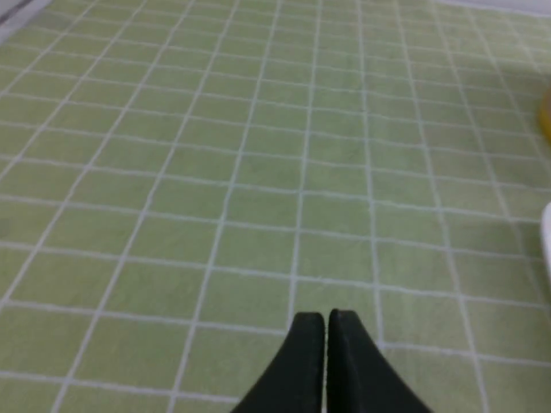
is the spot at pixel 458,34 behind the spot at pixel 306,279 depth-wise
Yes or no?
yes

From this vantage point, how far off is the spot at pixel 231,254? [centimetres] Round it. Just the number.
31

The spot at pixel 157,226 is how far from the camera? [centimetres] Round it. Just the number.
32

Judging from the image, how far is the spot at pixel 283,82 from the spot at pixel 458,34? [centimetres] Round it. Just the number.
26

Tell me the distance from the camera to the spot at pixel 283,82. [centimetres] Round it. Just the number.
48

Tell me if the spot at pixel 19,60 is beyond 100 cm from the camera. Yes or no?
no

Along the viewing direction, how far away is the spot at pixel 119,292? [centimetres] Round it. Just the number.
28

